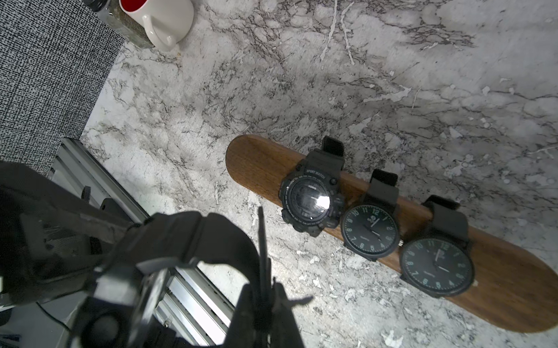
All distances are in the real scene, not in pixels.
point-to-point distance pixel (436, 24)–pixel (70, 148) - 68.9 centimeters
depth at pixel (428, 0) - 26.6 centimeters
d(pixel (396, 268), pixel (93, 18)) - 66.9 centimeters
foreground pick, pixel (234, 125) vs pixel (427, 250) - pixel (427, 250)
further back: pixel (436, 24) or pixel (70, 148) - pixel (70, 148)
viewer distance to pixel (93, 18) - 44.5 centimeters
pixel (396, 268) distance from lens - 17.9 centimeters
